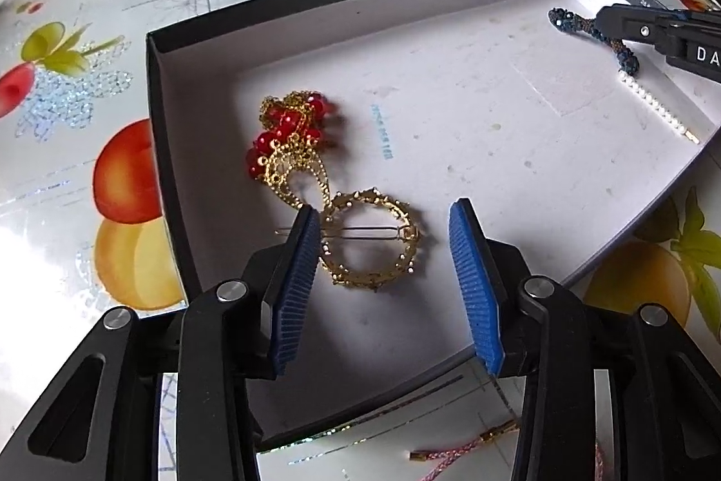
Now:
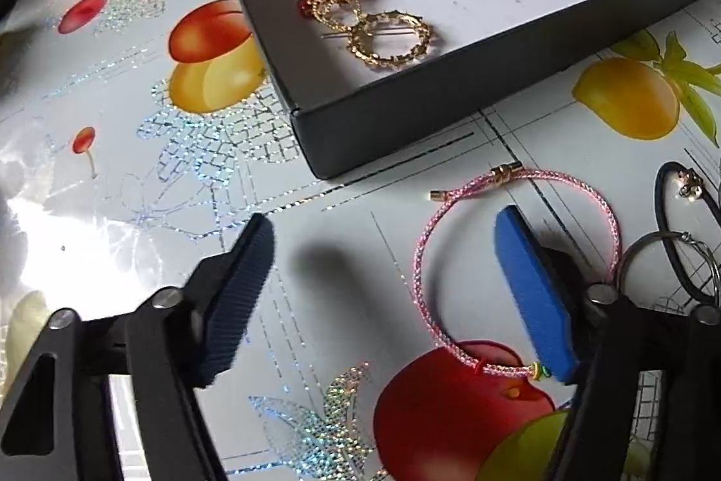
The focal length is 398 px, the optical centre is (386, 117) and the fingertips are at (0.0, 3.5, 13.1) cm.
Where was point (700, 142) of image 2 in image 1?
[704, 342]
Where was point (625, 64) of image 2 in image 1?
[642, 251]
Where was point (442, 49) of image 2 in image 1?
[432, 253]
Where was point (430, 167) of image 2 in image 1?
[412, 419]
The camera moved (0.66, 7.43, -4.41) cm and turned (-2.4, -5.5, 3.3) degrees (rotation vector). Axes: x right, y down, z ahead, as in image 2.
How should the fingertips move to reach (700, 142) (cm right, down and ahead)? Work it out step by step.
Same point in image 1: (704, 342)
Lens distortion: too large to triangulate
Depth ~ 14.4 cm
Right of the camera ~ 14.8 cm
Down from the camera ~ 1.2 cm
Offset = (right, down, depth) - fingertips = (14.8, 1.2, 14.4) - (0.0, 3.5, 13.1) = (14.8, -2.3, 1.3) cm
If I closed now, would that point be between the fingertips? no
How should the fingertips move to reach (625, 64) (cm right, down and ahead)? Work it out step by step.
Same point in image 1: (642, 251)
Lens distortion: too large to triangulate
Depth ~ 17.7 cm
Right of the camera ~ 12.4 cm
Down from the camera ~ -2.7 cm
Offset = (right, down, depth) - fingertips = (12.4, -2.7, 17.7) - (0.0, 3.5, 13.1) = (12.4, -6.2, 4.6) cm
If I closed now, would that point be between the fingertips? no
